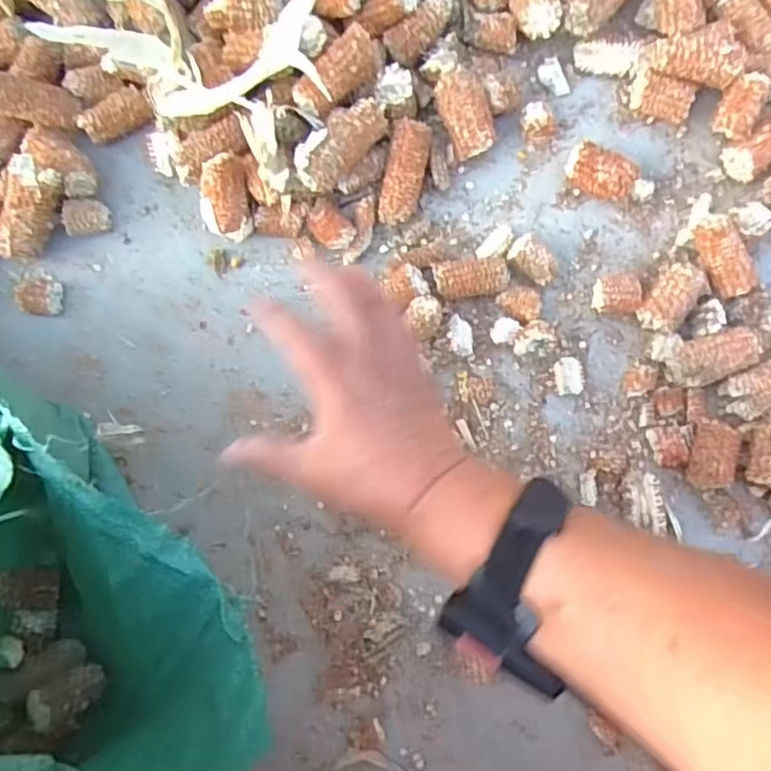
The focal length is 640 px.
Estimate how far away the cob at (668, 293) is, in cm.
48.1
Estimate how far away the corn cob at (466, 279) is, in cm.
48.8
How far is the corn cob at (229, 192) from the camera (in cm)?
49.4
